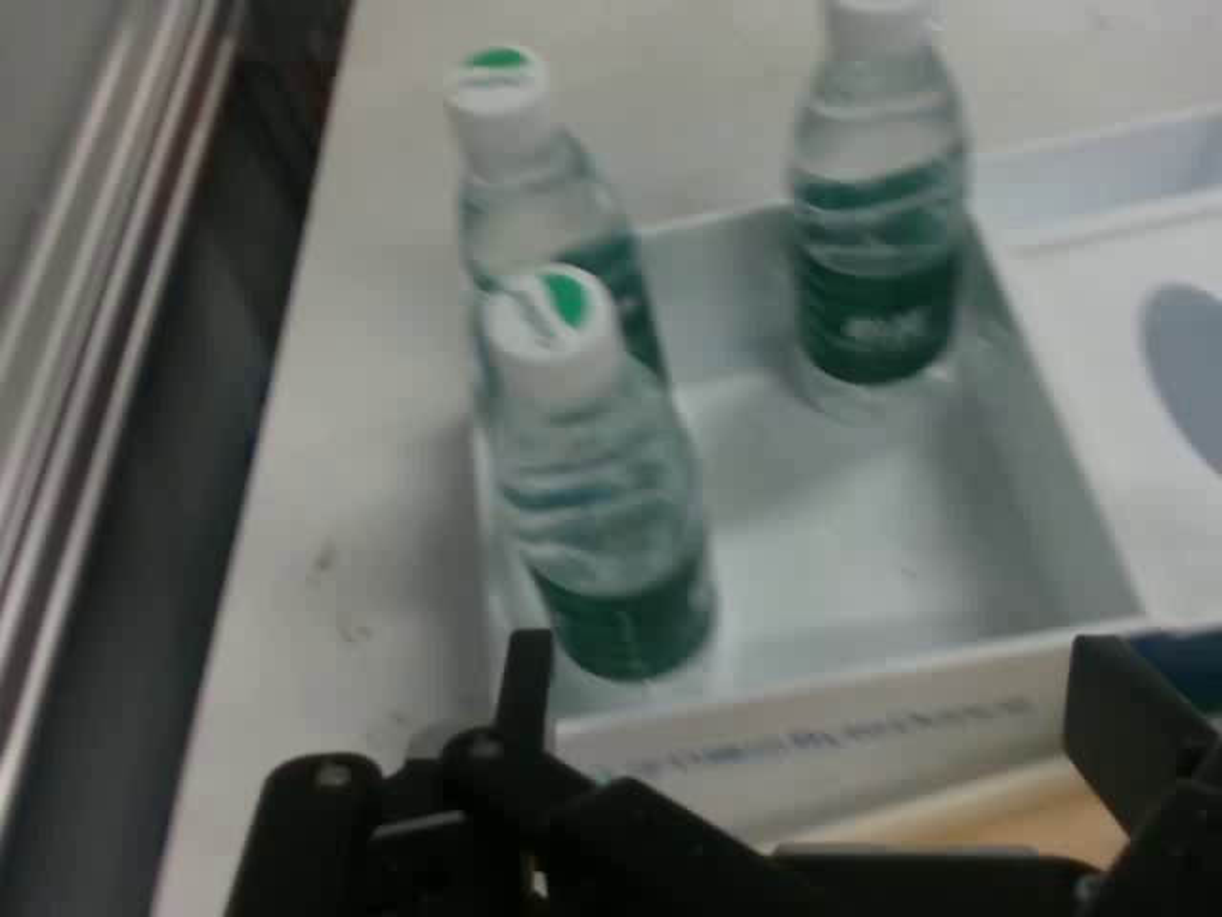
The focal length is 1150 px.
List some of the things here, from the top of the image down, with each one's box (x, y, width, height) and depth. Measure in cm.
- clear plastic water bottle: [789, 0, 179, 422]; 36.8 cm
- clear plastic water bottle: [445, 46, 221, 334]; 36.4 cm
- white cardboard box: [554, 109, 668, 730]; 42.9 cm
- clear plastic water bottle: [479, 266, 235, 416]; 30.9 cm

